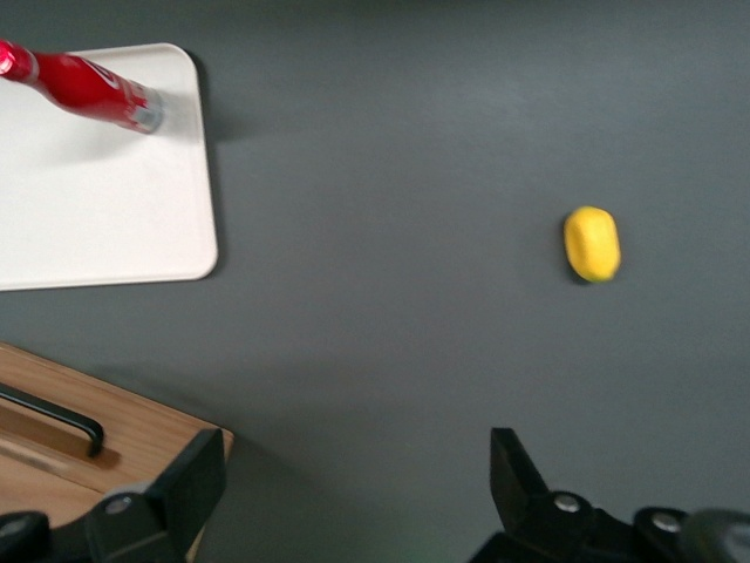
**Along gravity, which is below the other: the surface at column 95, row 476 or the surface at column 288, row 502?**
surface at column 288, row 502

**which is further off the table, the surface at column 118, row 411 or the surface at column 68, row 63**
surface at column 68, row 63

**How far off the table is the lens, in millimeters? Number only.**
532

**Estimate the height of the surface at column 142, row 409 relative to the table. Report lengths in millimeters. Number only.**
27

